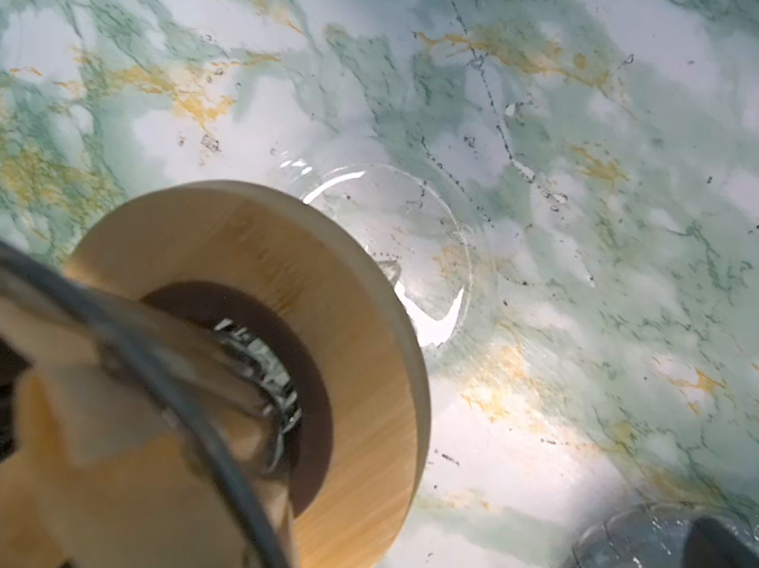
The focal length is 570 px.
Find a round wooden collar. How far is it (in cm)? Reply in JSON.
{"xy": [200, 245], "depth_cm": 12.8}
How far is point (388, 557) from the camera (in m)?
0.280
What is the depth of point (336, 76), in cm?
23.8
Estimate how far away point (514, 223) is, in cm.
23.0
